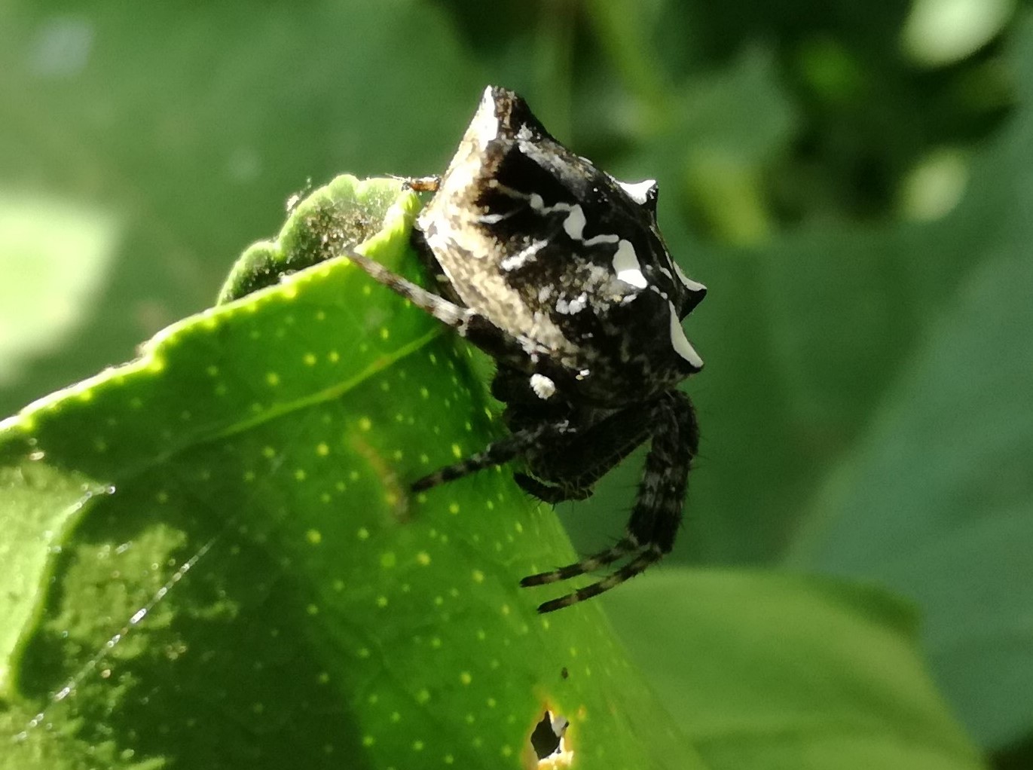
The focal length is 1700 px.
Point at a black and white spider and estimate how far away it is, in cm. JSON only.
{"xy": [564, 322], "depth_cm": 4.4}
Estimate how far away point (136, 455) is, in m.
0.031
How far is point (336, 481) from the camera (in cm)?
3.3
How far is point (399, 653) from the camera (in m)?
0.034
